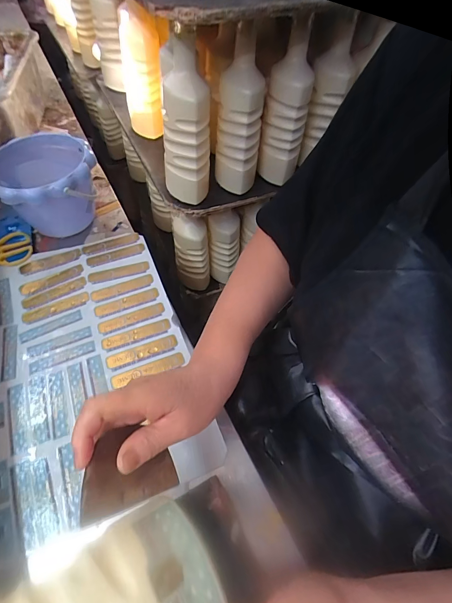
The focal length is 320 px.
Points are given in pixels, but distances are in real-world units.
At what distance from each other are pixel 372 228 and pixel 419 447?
6.49 inches

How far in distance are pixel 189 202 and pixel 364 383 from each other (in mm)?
438

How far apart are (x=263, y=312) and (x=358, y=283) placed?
0.437 feet

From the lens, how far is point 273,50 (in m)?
0.50

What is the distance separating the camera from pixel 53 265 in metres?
0.51

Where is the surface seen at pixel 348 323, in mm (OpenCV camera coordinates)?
(98, 17, 257)

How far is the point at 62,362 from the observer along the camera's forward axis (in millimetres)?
421

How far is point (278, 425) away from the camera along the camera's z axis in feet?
1.25

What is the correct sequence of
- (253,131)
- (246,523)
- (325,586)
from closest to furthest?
1. (325,586)
2. (246,523)
3. (253,131)

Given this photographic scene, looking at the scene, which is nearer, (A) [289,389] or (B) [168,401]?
(B) [168,401]

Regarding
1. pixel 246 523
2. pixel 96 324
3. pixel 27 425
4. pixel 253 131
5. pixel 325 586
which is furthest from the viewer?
pixel 253 131

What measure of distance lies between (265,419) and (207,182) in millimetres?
386

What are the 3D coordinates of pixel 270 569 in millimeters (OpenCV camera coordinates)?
(39, 239, 285)

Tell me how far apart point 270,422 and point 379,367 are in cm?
18.5

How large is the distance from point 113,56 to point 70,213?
51.4 cm

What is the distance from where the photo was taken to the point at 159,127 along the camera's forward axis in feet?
2.38

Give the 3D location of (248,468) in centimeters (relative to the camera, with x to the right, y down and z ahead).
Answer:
(2.6, 18.7, 36.0)

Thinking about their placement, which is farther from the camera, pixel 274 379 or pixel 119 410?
pixel 274 379

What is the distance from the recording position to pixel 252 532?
0.31 meters

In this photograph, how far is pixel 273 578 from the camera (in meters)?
0.28

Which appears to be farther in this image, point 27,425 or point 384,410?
point 27,425

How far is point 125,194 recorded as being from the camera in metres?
1.33

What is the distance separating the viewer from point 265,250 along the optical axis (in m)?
0.38
